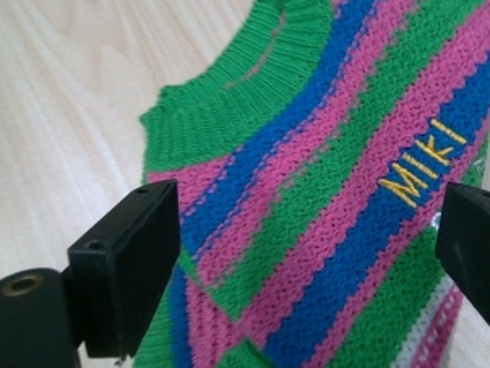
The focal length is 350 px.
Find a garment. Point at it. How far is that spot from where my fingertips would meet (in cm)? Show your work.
Where the fingertips would meet: at (301, 200), depth ≈ 11.2 cm
Garment: at (313, 141), depth ≈ 13.8 cm
Ahead = object depth − fingertip depth = 13.8 − 11.2 = 2.6 cm
Right of the fingertips ≈ 0.7 cm
Down from the fingertips ≈ -2.1 cm
Straight-line distance = √(ahead² + right² + down²) = √(2.6² + 0.7² + (-2.1)²) = 3.4 cm
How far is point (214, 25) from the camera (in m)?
0.176
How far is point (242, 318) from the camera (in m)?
0.127
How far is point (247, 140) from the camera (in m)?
0.141
